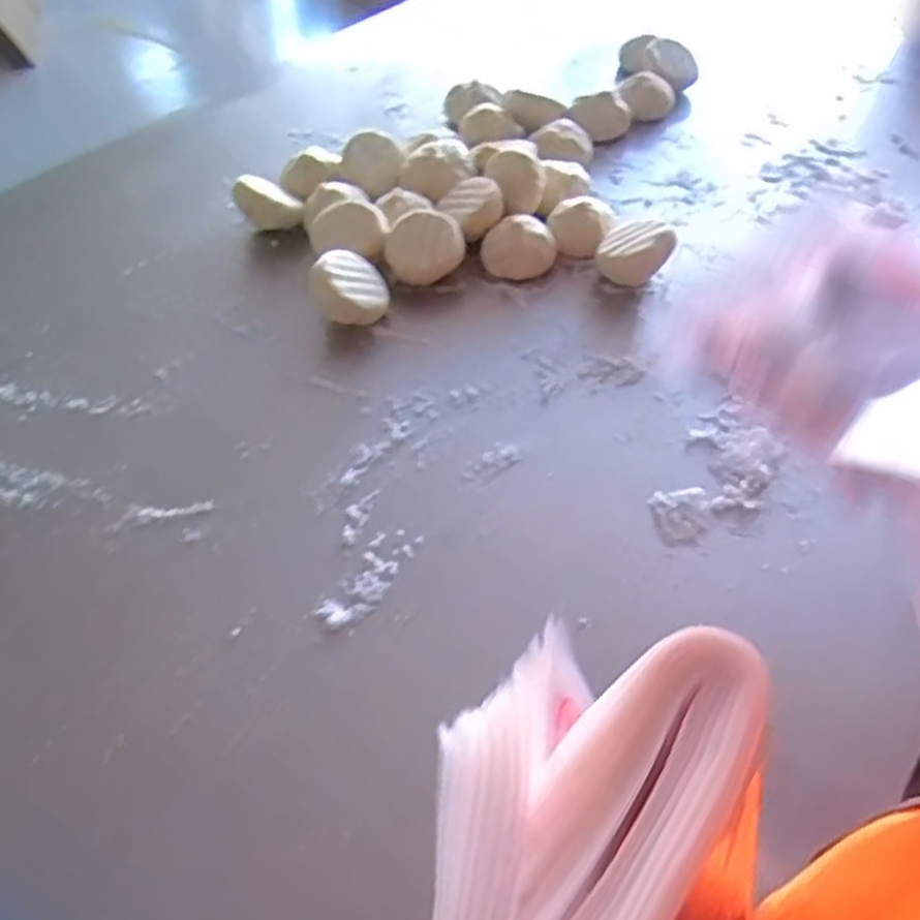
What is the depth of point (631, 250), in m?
0.78
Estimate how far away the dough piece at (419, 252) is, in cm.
82.0
